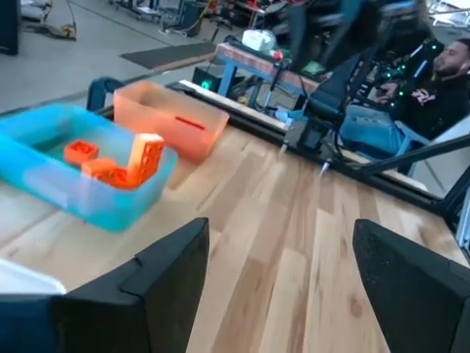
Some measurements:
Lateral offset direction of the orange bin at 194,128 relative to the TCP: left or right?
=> Left
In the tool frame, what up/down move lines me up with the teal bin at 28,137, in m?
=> Down by 0.032 m
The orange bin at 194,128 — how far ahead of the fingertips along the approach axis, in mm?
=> 423 mm
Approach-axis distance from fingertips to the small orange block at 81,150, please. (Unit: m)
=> 0.328 m
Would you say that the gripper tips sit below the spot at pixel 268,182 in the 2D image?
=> Yes
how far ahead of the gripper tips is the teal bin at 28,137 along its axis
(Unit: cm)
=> 29.9 cm
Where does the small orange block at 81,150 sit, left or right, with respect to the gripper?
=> Left
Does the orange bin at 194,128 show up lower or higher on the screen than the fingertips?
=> Higher
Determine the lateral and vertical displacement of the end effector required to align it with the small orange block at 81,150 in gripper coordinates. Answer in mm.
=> Left by 256 mm, down by 56 mm
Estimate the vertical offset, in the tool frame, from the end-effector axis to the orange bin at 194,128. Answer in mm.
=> Down by 45 mm
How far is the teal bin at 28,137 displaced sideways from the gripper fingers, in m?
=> Left by 0.305 m
